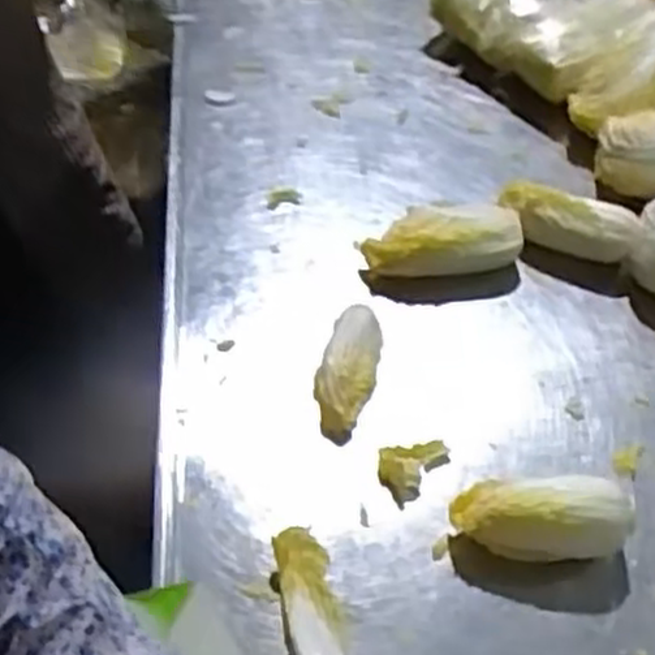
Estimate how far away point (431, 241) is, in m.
0.79
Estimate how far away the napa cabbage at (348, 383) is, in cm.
74.2
